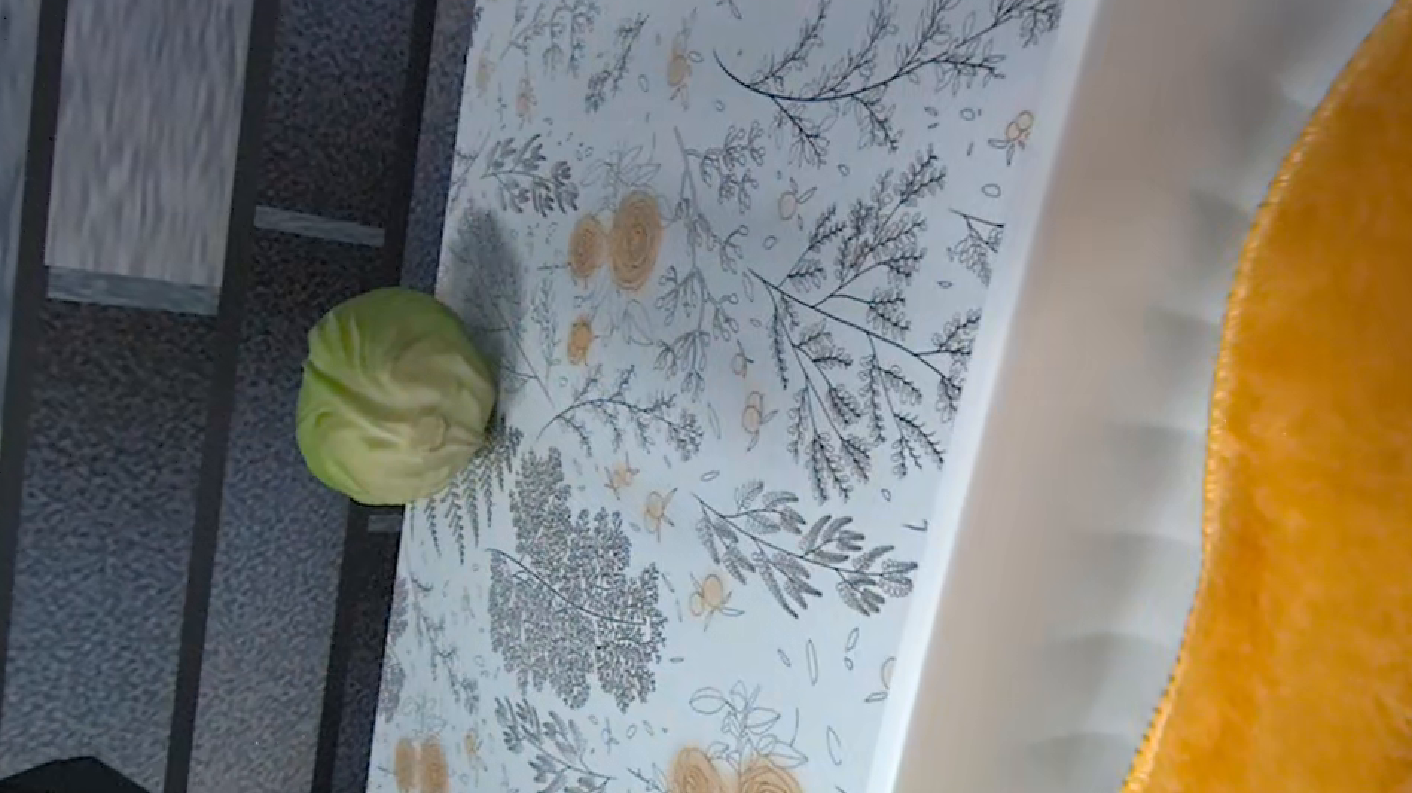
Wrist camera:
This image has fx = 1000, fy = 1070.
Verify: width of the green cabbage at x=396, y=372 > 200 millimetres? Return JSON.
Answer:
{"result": false}
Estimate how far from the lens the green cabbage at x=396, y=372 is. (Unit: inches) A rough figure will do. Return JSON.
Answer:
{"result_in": 18}
